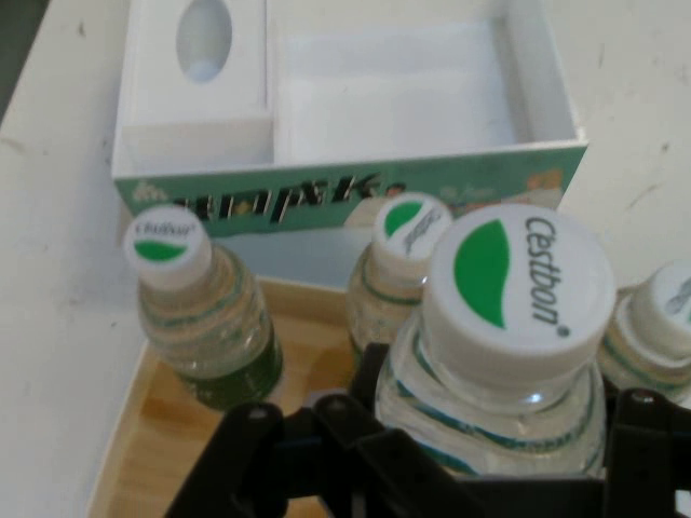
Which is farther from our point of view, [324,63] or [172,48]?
[324,63]

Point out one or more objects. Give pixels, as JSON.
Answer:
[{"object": "held cap", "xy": [518, 297]}]

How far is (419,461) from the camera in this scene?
0.107 meters

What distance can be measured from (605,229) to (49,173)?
422 millimetres

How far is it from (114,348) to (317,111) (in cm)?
24.1

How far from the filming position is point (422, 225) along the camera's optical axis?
0.848ft

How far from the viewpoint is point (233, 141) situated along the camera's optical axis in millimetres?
451

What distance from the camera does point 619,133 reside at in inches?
20.10

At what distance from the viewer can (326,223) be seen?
479mm

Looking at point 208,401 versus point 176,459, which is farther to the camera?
point 176,459

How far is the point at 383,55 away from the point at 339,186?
0.176 metres

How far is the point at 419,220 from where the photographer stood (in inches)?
10.22

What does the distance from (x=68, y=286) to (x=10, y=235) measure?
0.068 m

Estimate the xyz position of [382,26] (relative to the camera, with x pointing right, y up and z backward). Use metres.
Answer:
(0.031, 0.200, -0.564)

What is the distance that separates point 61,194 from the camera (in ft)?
1.655

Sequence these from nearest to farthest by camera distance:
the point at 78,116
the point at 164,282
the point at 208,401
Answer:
1. the point at 164,282
2. the point at 208,401
3. the point at 78,116

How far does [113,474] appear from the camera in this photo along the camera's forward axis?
401 mm

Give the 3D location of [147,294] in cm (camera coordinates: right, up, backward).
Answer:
(-8.5, -1.5, -28.1)
